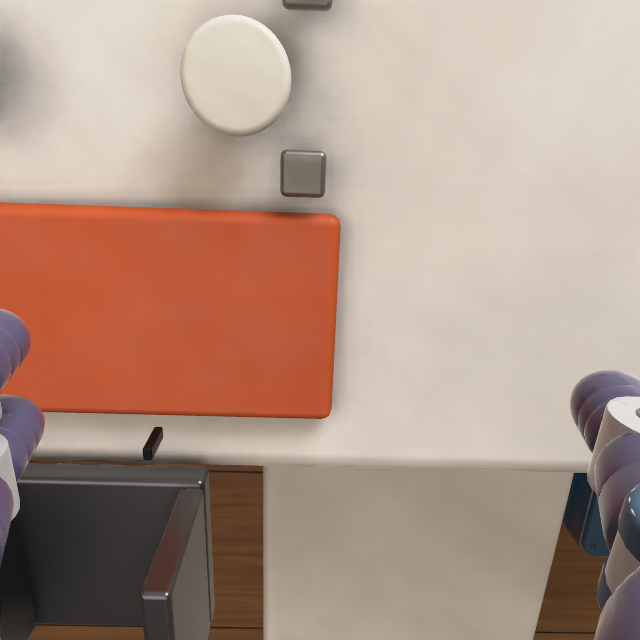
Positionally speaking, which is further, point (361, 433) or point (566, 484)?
point (566, 484)

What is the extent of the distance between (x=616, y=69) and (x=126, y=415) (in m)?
0.323

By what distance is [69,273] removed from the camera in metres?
0.265

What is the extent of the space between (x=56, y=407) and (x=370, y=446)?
0.614 ft

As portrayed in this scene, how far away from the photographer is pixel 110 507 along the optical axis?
1.016ft

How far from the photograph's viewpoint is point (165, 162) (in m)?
0.259

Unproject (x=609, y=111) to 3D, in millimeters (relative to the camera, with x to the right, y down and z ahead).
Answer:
(144, -104, 253)

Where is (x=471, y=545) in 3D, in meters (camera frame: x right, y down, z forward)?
(0.213, 0.318, 0.716)

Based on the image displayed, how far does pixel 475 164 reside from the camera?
10.28 inches

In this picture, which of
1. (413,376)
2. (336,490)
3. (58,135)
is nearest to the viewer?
(58,135)

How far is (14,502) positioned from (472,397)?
0.254m

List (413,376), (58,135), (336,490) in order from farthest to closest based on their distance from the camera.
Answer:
(336,490) → (413,376) → (58,135)

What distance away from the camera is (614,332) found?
0.964ft

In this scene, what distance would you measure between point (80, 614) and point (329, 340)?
0.837 ft

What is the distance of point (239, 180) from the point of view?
26.2cm

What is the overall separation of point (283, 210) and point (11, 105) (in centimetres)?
14.1

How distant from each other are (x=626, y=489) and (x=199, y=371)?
23.1 cm

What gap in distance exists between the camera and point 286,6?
0.220m

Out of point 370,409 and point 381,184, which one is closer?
point 381,184

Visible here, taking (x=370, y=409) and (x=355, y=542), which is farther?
(x=355, y=542)

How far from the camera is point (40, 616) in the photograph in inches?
13.35

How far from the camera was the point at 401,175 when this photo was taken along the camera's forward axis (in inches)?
10.33

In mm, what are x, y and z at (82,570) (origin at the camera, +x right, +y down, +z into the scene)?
(-153, 161, 326)
